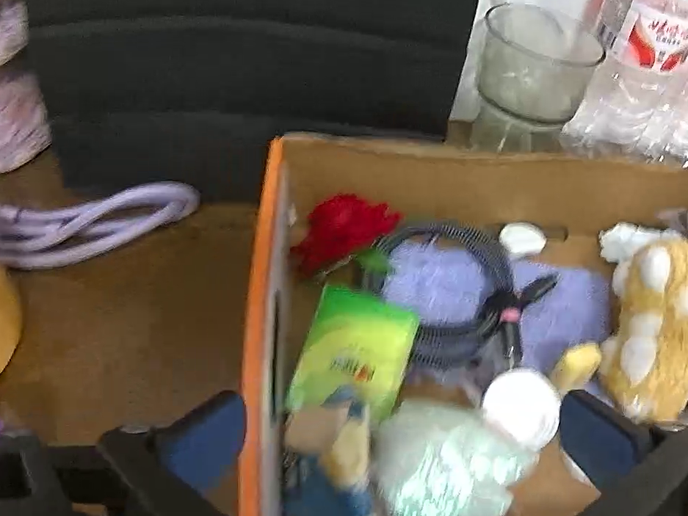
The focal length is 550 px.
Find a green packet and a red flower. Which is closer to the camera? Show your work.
Green packet: pixel (360, 340), depth ~ 26.3 cm
Red flower: pixel (344, 224), depth ~ 29.6 cm
Depths: 26.3 < 29.6
Answer: green packet
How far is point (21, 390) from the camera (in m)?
0.249
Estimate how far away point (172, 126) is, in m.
0.308
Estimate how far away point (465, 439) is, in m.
0.221
